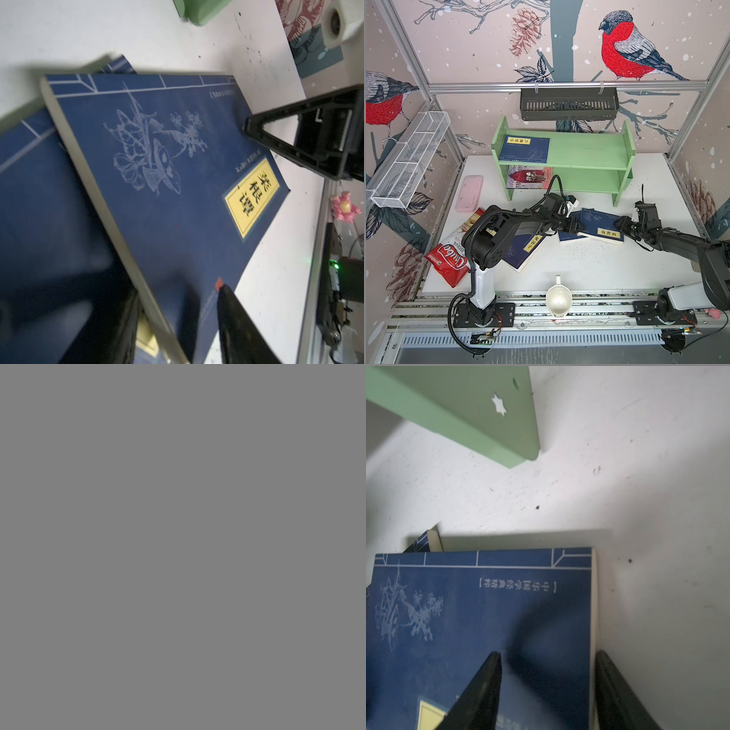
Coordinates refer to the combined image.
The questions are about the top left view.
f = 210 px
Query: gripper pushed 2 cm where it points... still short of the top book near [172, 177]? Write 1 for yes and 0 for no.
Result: 1
